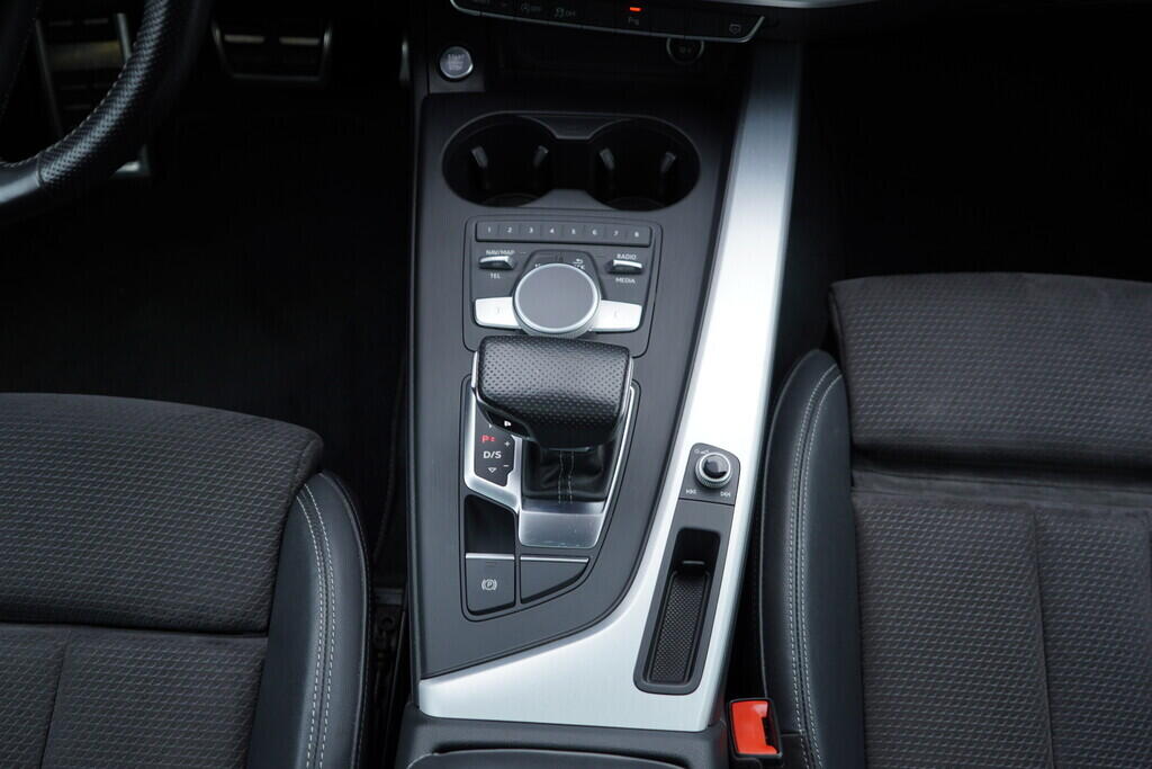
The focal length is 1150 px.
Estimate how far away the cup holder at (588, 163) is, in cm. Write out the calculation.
Endpoints: (442, 158), (698, 166)
Actual span: about 21.2 cm
Span in the image = sqrt((698 - 442)^2 + (166 - 158)^2) = 256 px
Depth = focal length * actual span / span in the image = 1150 * 21.2 / 256 = 95.2 cm
